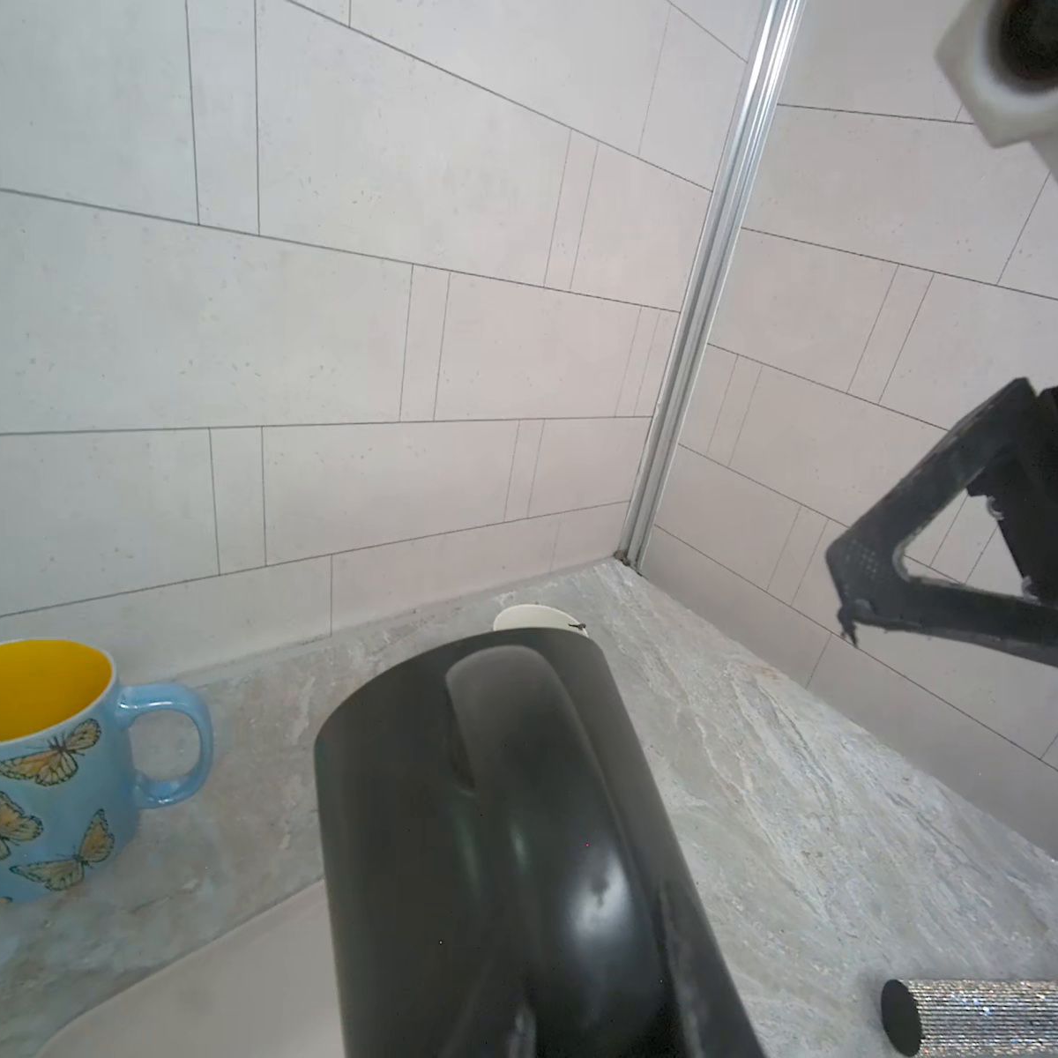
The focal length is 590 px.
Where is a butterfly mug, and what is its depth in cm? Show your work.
Position in the image: (13, 718)
Endpoints: (16, 642), (107, 859)
Size in the image = sqrt((107 - 16)**2 + (859 - 642)**2) = 235 px
Physical size ~ 13.0 cm
Distance = focal length * physical size / size in the image = 590 * 13.0 / 235 = 32.6 cm
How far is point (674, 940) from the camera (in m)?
0.074
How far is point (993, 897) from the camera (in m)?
0.505
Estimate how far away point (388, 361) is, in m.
0.534
